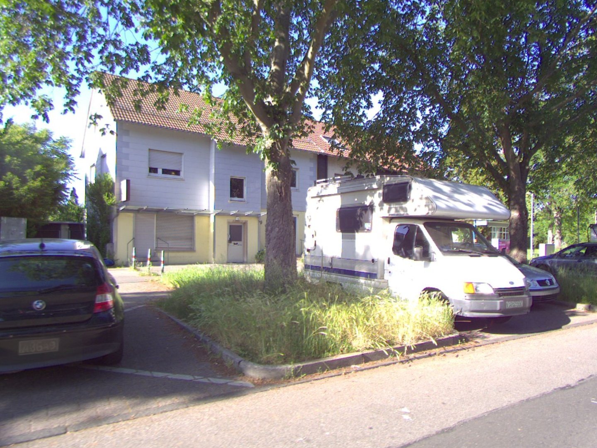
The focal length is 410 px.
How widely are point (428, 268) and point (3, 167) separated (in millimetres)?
18031

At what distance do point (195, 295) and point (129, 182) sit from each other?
13876 mm

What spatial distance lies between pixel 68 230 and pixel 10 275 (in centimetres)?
2949

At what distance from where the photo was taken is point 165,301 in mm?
7948

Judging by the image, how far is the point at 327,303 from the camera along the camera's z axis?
661 cm

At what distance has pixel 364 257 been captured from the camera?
8554 mm

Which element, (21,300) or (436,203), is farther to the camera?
(436,203)

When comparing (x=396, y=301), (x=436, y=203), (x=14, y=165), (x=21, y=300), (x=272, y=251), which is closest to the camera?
(x=21, y=300)

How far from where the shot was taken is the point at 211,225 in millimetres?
21329

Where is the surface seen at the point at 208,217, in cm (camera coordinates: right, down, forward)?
(-478, -34, 2163)

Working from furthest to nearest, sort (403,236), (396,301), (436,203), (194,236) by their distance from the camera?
(194,236) > (403,236) > (436,203) > (396,301)

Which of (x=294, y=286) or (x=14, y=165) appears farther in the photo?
(x=14, y=165)

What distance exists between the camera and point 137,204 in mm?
19490

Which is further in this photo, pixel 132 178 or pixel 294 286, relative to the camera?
pixel 132 178

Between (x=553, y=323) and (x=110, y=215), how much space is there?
1769cm

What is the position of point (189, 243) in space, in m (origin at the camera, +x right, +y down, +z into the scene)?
(-5.73, 0.97, 21.23)

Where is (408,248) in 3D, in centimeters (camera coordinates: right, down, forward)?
(225, 48, 842)

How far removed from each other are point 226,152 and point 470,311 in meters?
17.2

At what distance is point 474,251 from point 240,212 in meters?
16.1

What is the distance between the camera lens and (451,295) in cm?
681

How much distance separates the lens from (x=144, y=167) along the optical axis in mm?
19732

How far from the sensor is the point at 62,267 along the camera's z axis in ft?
15.2

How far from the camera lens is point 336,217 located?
31.6 ft
